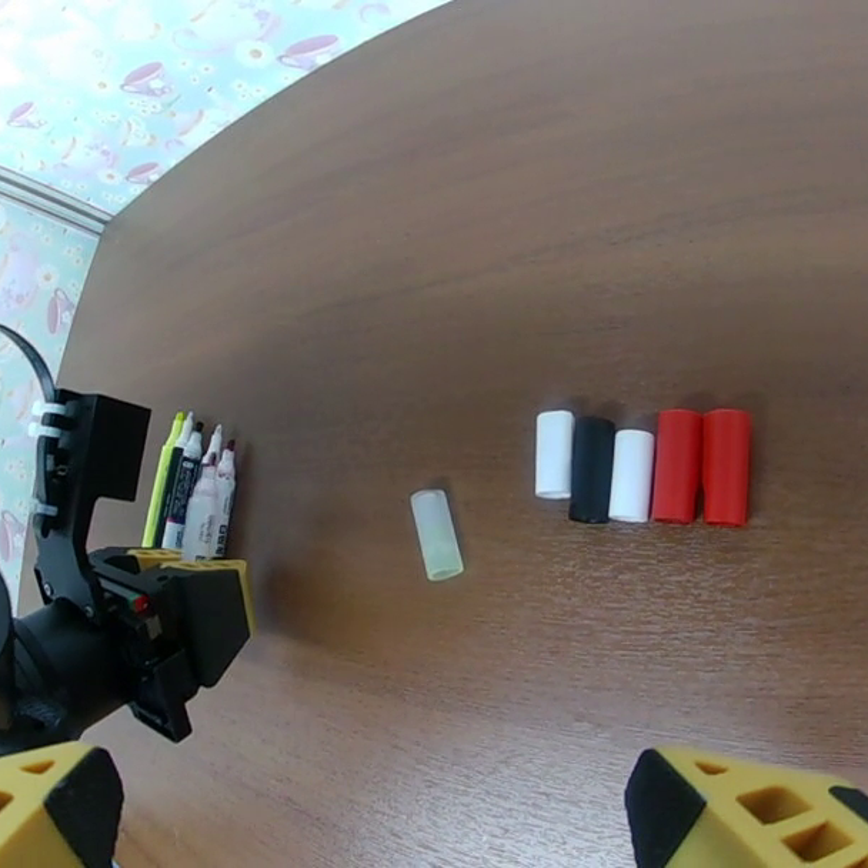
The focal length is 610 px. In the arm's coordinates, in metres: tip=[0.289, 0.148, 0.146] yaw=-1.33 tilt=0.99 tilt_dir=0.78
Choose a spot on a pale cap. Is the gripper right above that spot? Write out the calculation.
Pale cap: at (437, 534)
Spot straight below the gripper: (632, 706)
Offset right in the picture: about -0.076 m
Offset up in the picture: about 0.074 m
Picture right, in the arm's axes = (cos(yaw), sin(yaw)) = (cos(-1.33), sin(-1.33)) = (0.238, -0.971)
Picture up, in the arm's axes = (-sin(yaw), cos(yaw)) = (0.971, 0.238)
Move = offset right * picture right + offset up * picture up = -0.076 * (0.238, -0.971) + 0.074 * (0.971, 0.238) = (0.054, 0.091) m
Target = tip + move = (0.289, 0.148) + (0.054, 0.091) = (0.343, 0.239) m
Length of the move = sqrt(0.054^2 + 0.091^2) = 0.106 m
Lined up (within 0.02 m)? 0.106 >= 0.02, so no
